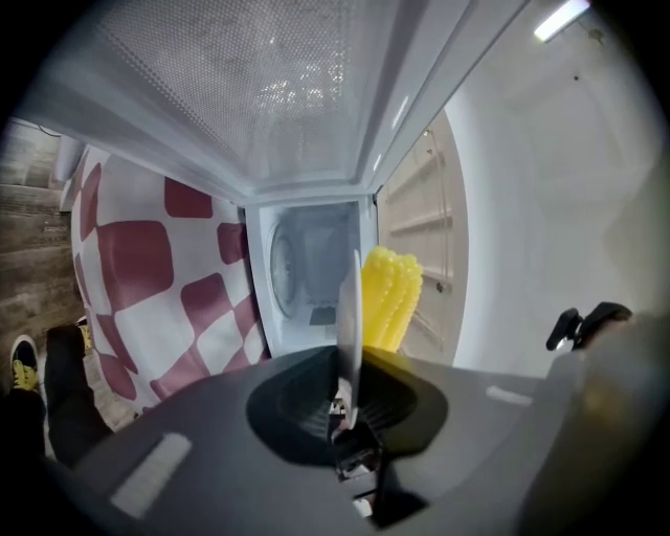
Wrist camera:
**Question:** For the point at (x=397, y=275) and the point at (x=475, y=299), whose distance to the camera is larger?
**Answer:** The point at (x=475, y=299) is more distant.

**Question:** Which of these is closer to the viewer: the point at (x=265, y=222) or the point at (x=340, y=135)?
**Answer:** It's the point at (x=340, y=135).

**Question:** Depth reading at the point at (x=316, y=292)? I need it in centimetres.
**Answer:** Its depth is about 56.0 centimetres.

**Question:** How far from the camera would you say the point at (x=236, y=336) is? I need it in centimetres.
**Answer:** I'd estimate 22.9 centimetres.

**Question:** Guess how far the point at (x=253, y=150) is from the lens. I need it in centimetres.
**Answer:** Depth: 11.7 centimetres.

